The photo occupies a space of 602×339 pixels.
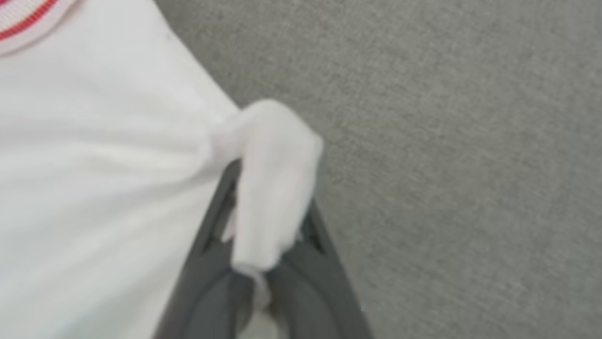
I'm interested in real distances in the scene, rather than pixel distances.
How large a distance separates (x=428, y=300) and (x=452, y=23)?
0.321ft

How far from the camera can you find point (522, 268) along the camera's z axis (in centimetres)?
17.7

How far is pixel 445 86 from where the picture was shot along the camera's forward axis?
0.606ft

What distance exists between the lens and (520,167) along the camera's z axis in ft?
0.60

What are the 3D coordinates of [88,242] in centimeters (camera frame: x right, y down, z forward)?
(-5.3, 1.8, 12.8)

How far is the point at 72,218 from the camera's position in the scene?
0.424 feet

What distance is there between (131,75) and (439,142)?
0.338ft

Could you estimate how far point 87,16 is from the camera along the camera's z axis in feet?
0.46

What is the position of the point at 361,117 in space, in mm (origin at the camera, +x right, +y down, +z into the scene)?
(20, -17, 175)

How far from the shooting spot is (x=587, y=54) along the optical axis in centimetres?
20.2

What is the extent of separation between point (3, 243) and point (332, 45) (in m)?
0.12

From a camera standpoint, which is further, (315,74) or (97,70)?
(315,74)

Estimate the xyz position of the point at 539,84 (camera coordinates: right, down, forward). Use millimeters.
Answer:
(86, -31, 194)

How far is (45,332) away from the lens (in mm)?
122

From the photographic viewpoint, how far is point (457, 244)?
17.4 cm

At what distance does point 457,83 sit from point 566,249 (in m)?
0.07

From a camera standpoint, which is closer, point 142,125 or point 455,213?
point 142,125

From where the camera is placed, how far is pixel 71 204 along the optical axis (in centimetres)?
13.0

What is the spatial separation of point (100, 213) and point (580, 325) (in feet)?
0.51

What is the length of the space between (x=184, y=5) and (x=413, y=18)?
0.08 meters

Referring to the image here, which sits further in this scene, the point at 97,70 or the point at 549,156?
the point at 549,156
